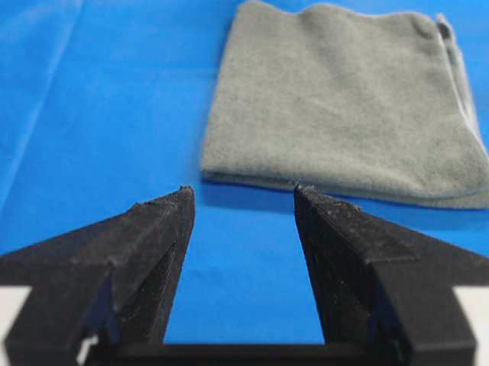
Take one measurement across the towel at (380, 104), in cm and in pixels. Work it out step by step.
Physical span ≈ 23.3 cm
Opposite edges: (217, 85), (475, 116)
Span in pixels = √((475 − 217)² + (116 − 85)²) = 260 px
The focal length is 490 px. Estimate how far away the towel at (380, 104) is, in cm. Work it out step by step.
Distance from the camera = focal length × physical span ÷ span in pixels = 490 × 23.3 ÷ 260 = 43.9 cm
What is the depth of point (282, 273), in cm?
34.4
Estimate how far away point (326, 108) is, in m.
0.435
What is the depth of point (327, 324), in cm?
12.7
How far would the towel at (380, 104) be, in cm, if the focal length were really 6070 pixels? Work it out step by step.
Distance from the camera = focal length × physical span ÷ span in pixels = 6070 × 23.3 ÷ 260 = 544.0 cm
